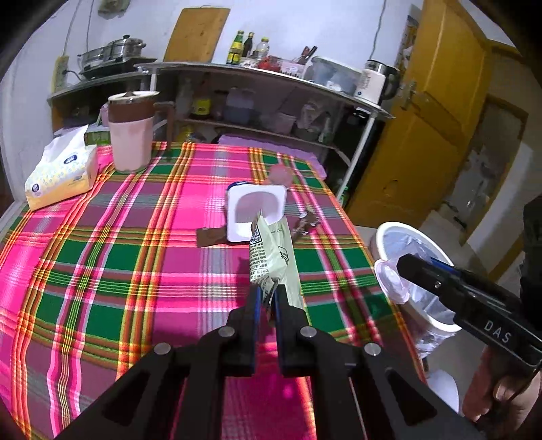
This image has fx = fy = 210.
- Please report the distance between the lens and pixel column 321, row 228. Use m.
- 0.294m
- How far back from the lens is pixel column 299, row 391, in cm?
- 13.1cm
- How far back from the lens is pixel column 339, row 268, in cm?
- 24.4cm
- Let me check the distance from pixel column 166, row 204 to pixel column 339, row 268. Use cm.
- 23.8cm
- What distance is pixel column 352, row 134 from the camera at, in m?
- 1.071m
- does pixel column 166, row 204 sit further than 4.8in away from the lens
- yes
